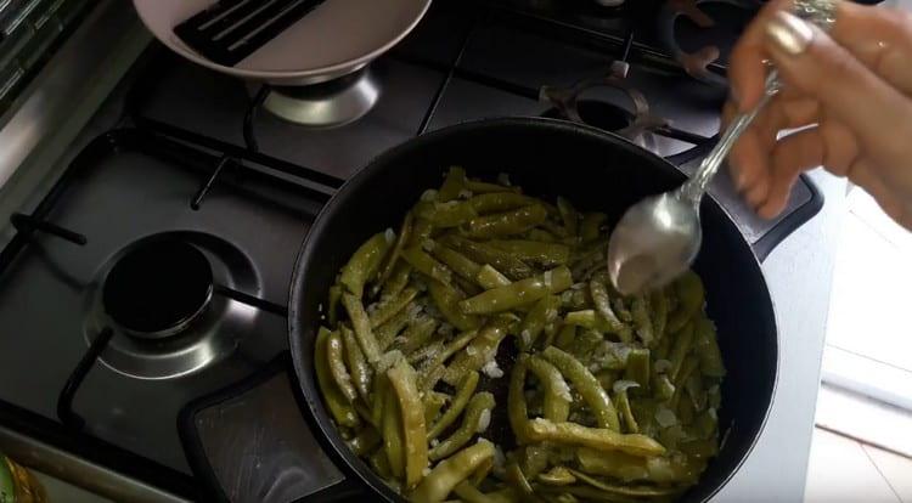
Depth of the gas burner at x=170, y=305 from the viewer? 726 mm
Would the cast iron skillet at x=544, y=176 make it through a 150 mm-wide passage? no
gripper aperture needed for the metal spoon at x=671, y=220? 40 mm
teleop here, will the gas burner at x=170, y=305 fit between the pads at 60 mm open? no
